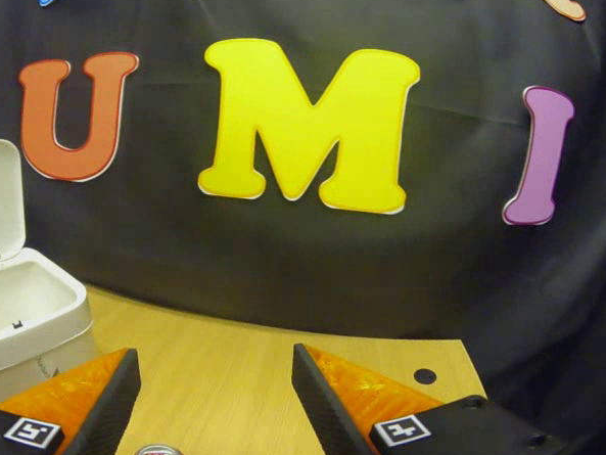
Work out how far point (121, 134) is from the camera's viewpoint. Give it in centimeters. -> 51.6 centimeters
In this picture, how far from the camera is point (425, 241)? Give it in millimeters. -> 563 millimeters
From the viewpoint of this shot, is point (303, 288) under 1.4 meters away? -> yes
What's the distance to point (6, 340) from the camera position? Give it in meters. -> 0.190 meters
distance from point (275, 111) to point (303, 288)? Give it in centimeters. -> 37.2 centimeters
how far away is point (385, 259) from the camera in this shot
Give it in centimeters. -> 58.3 centimeters
